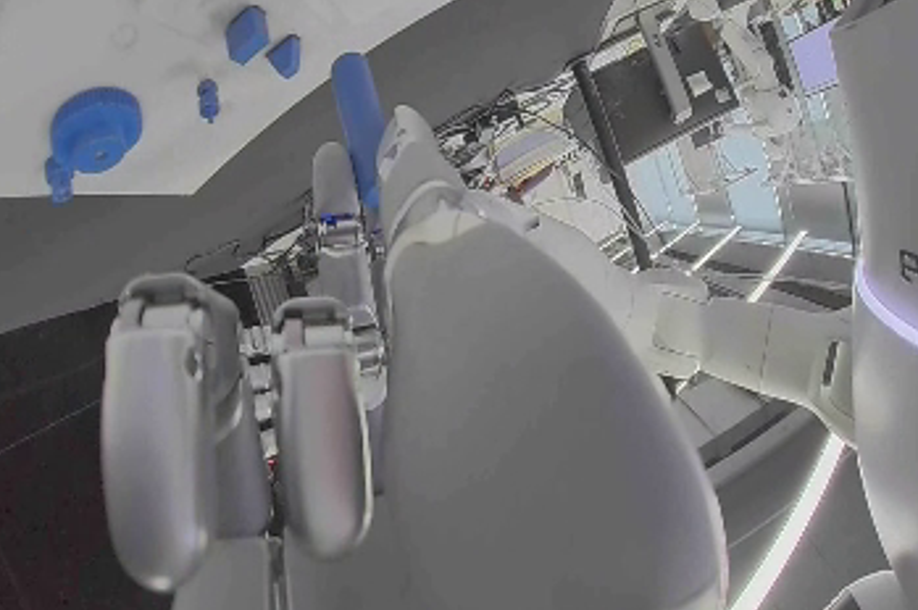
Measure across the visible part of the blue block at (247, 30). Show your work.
Actual size ≈ 2.5 cm
Endpoints: (247, 6), (247, 61)
Size in the image = 61 − 6 = 55 px
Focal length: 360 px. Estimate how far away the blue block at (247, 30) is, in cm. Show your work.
Depth = focal length × actual size ÷ size in the image = 360 × 2.5 ÷ 55 = 16.4 cm
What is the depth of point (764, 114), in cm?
231.2
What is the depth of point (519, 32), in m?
0.370
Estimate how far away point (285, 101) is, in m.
0.264
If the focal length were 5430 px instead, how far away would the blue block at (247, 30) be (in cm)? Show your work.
Depth = focal length × actual size ÷ size in the image = 5430 × 2.5 ÷ 55 = 246.8 cm
